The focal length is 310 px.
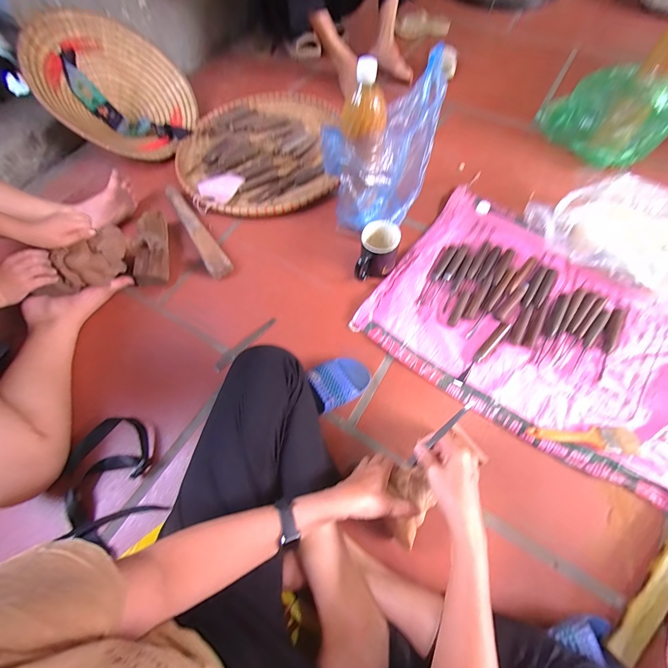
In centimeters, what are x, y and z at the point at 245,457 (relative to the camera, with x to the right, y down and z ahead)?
(-12.3, 17.1, 42.9)

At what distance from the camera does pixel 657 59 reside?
0.668 m

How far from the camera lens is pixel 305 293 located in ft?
2.341

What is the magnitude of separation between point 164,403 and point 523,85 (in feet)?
4.551

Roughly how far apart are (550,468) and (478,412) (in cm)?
13.8

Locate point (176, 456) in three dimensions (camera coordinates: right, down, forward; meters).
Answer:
(-0.290, 0.226, 0.571)

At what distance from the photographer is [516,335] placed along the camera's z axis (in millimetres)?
633

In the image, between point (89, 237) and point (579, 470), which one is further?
point (89, 237)

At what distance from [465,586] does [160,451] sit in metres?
0.519

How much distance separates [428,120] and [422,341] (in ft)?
1.579

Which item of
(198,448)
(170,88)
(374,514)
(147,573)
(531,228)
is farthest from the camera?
(170,88)

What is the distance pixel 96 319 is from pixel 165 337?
14.9cm

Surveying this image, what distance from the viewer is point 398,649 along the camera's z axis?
1.257ft

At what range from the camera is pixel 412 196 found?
700 millimetres

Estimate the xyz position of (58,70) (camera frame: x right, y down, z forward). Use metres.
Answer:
(-0.755, -0.724, 0.849)

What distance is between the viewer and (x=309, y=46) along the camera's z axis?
43.91 inches

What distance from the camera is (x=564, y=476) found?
521 mm

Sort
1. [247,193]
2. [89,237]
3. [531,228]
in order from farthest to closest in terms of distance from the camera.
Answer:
[247,193]
[531,228]
[89,237]

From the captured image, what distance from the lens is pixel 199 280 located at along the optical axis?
28.50 inches

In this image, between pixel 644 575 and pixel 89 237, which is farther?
pixel 89 237

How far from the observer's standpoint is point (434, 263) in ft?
2.342

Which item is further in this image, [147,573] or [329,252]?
[329,252]

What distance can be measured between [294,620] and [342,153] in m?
0.794
